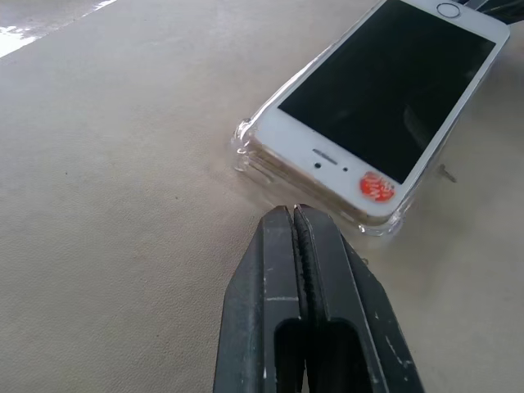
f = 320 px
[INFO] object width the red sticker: 1.1 centimeters
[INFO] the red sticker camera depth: 10.3 centimeters
